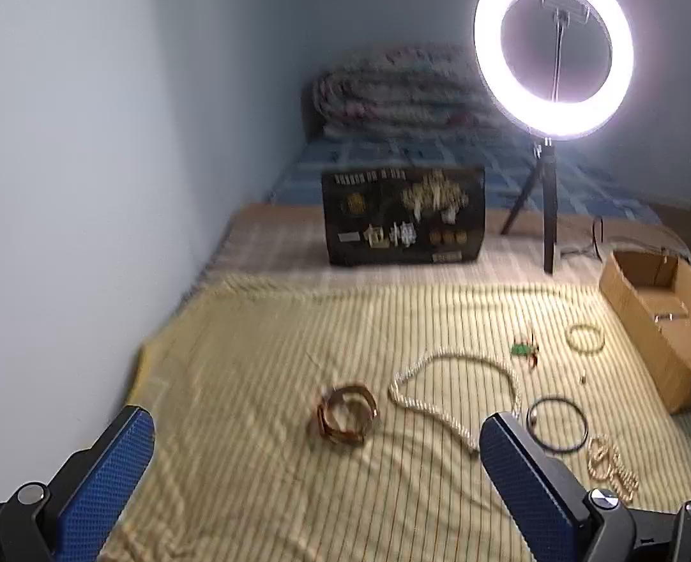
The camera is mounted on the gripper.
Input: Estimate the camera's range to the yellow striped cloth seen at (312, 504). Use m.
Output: 0.289
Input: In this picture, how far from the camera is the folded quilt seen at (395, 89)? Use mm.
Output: 1172
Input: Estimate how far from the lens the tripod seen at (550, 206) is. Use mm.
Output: 550
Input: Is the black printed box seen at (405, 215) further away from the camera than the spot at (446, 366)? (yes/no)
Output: Yes.
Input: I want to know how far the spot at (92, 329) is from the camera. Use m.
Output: 0.349
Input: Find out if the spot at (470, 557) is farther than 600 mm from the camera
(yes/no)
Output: No.
